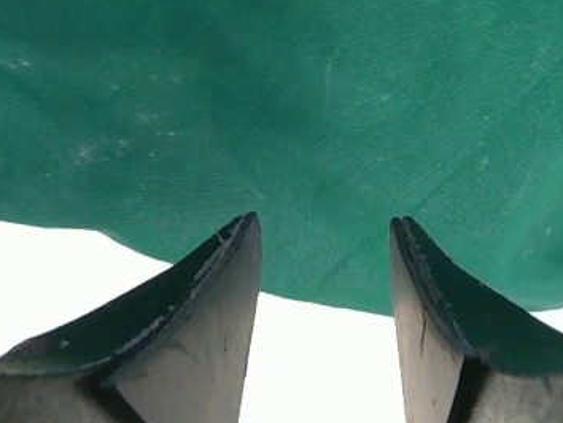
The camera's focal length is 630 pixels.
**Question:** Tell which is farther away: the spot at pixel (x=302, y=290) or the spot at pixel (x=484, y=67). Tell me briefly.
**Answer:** That would be the spot at pixel (x=302, y=290).

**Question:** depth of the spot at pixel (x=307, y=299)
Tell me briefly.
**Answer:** About 239mm.

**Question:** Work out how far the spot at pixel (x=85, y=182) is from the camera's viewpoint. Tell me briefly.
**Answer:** Its depth is about 193mm.

